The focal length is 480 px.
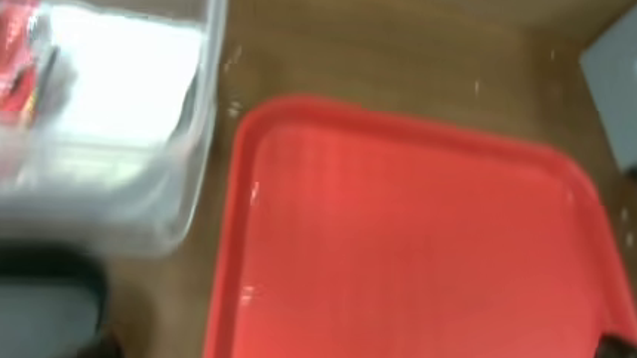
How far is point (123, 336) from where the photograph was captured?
0.260 meters

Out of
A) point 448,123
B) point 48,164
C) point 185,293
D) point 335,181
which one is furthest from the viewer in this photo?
point 448,123

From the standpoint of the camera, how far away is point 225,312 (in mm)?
270

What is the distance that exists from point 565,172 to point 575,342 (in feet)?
0.487

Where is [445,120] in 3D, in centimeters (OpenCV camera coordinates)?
(10.9, -5.0, 40.4)

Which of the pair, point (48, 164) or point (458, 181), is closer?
point (48, 164)

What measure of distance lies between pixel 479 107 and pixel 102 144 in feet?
1.066

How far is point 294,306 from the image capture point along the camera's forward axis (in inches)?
11.32

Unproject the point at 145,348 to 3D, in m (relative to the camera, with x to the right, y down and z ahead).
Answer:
(-0.090, 0.090, 0.259)

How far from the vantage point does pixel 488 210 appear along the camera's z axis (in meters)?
0.361

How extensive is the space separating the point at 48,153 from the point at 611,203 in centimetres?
41.9

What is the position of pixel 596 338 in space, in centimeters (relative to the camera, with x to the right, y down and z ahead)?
(19.9, 11.4, 32.3)

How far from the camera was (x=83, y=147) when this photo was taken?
8.03 inches

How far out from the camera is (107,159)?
0.212 metres

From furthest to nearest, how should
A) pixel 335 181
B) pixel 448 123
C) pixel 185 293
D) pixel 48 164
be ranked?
pixel 448 123, pixel 335 181, pixel 185 293, pixel 48 164

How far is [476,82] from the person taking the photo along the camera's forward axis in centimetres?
44.3

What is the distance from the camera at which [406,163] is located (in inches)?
14.45

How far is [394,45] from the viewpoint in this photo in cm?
44.1

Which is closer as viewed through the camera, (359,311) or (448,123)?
(359,311)

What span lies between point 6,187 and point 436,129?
0.918 feet

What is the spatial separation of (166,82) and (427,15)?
27.8cm

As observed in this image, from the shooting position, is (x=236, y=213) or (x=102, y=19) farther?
(x=102, y=19)

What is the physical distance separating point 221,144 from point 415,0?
273 millimetres
